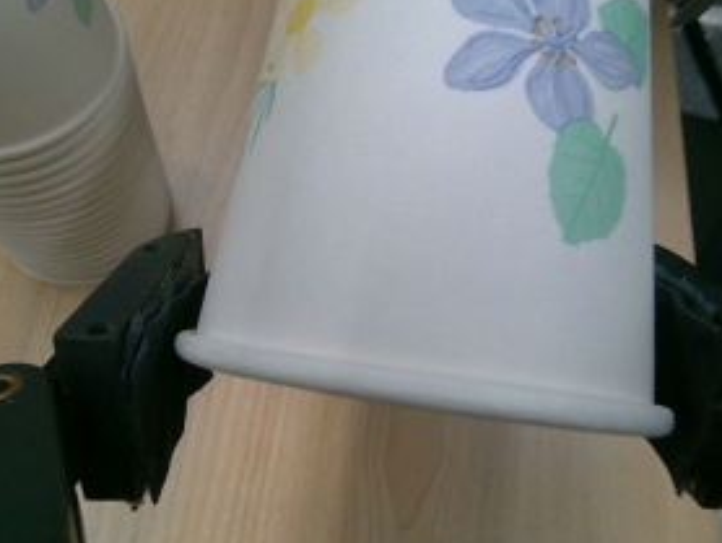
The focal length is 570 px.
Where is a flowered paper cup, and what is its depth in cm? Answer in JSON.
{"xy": [432, 271], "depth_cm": 6.5}
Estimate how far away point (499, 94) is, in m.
0.07
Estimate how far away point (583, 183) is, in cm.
6.8
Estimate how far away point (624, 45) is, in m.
0.07
